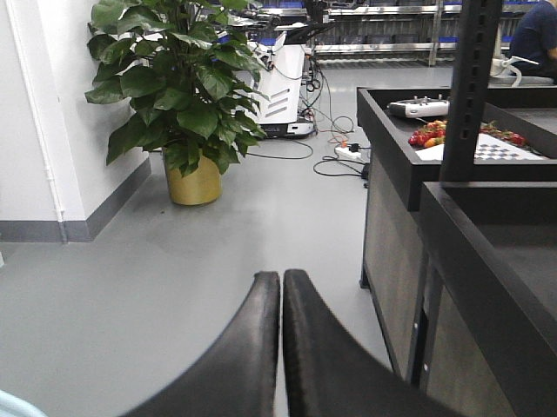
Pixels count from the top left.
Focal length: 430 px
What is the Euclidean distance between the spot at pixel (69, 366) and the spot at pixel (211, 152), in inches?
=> 45.7 in
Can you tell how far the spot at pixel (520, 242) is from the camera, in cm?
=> 69.3 cm
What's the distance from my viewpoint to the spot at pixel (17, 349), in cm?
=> 138.5 cm
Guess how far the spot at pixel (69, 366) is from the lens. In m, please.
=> 1.319 m
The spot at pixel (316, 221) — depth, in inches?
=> 85.5 in
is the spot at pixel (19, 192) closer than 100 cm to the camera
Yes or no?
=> No
